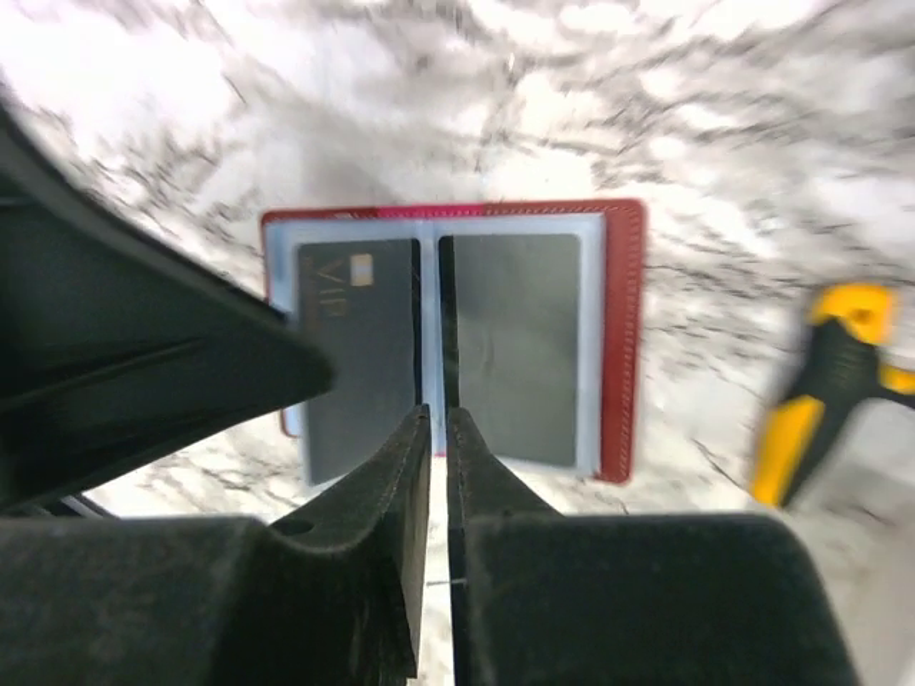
Give your best guess for how wide the dark credit card seen at column 509, row 286 is. (Unit: cm) Just about 5.3 centimeters.
How far off is the dark credit card seen at column 509, row 286 from the black credit card seen at column 358, row 286 in cm? About 5.9 centimeters, straight-line.
What is the real-world size of the dark credit card seen at column 509, row 286 at its longest in cm? 8.9 centimeters.
